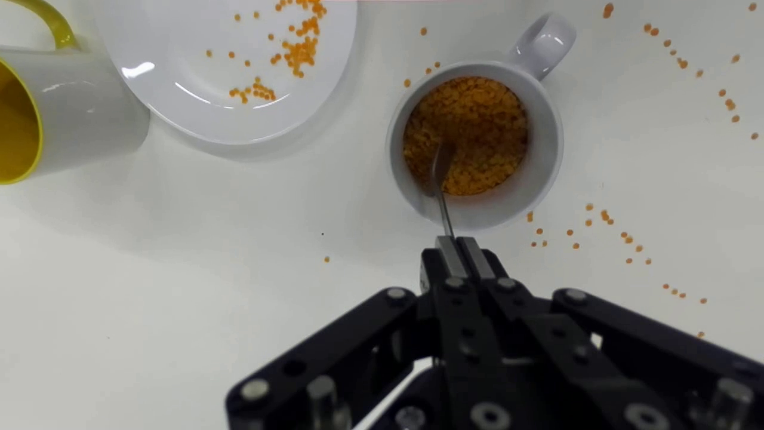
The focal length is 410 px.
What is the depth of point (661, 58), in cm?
26.8
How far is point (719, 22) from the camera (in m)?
0.26
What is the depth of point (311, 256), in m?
0.35
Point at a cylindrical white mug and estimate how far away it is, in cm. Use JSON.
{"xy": [534, 51], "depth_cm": 20.3}
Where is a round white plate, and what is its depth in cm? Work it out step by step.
Pixel: (160, 34)
Edges: (119, 72), (342, 72)
Span in pixels = 342 − 119 = 223 px
Actual span ≈ 16.7 cm
Depth = focal length × actual span / span in pixels = 410 × 16.7 / 223 = 30.7 cm
